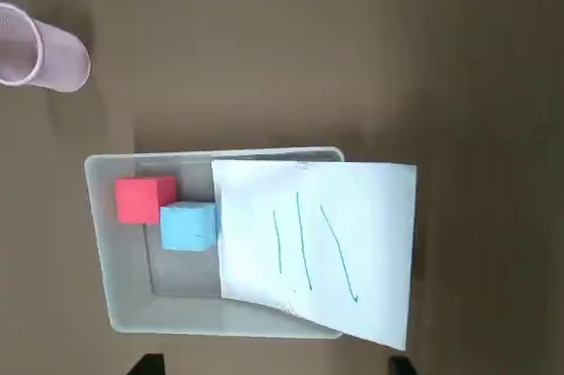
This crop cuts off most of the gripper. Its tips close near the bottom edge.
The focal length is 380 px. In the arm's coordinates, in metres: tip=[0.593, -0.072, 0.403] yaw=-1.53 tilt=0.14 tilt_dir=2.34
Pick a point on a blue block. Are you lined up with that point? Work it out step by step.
Blue block: pixel (187, 222)
Where the gripper would land: (323, 222)
Error right in the image ≈ -0.186 m
Error up in the image ≈ -0.006 m
Image right, in the arm's axes = (cos(yaw), sin(yaw)) = (cos(-1.53), sin(-1.53)) = (0.041, -0.999)
Image up, in the arm's axes = (-sin(yaw), cos(yaw)) = (0.999, 0.041)
Move = error right × image right + error up × image up = -0.186 × (0.041, -0.999) + (-0.006) × (0.999, 0.041) = (-0.014, 0.186) m
Target = tip + move = (0.593, -0.072) + (-0.014, 0.186) = (0.579, 0.114) m
Distance to move = √((-0.014)² + 0.186²) = 0.187 m
Lined up (within 0.02 m)? 0.187 ≥ 0.02, so no
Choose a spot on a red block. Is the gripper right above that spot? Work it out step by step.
Red block: pixel (139, 195)
Where the gripper would land: (323, 222)
Error right in the image ≈ -0.251 m
Error up in the image ≈ 0.029 m
Image right, in the arm's axes = (cos(yaw), sin(yaw)) = (cos(-1.53), sin(-1.53)) = (0.041, -0.999)
Image up, in the arm's axes = (-sin(yaw), cos(yaw)) = (0.999, 0.041)
Move = error right × image right + error up × image up = -0.251 × (0.041, -0.999) + 0.029 × (0.999, 0.041) = (0.019, 0.252) m
Target = tip + move = (0.593, -0.072) + (0.019, 0.252) = (0.612, 0.180) m
Distance to move = √(0.019² + 0.252²) = 0.253 m
Lined up (within 0.02 m)? 0.253 ≥ 0.02, so no
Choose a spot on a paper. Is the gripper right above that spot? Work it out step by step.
Paper: pixel (315, 241)
Where the gripper would land: (323, 222)
Error right in the image ≈ -0.011 m
Error up in the image ≈ -0.027 m
Image right, in the arm's axes = (cos(yaw), sin(yaw)) = (cos(-1.53), sin(-1.53)) = (0.041, -0.999)
Image up, in the arm's axes = (-sin(yaw), cos(yaw)) = (0.999, 0.041)
Move = error right × image right + error up × image up = -0.011 × (0.041, -0.999) + (-0.027) × (0.999, 0.041) = (-0.027, 0.010) m
Target = tip + move = (0.593, -0.072) + (-0.027, 0.010) = (0.566, -0.062) m
Distance to move = √((-0.027)² + 0.010²) = 0.029 m
Lined up (within 0.02 m)? 0.029 ≥ 0.02, so no
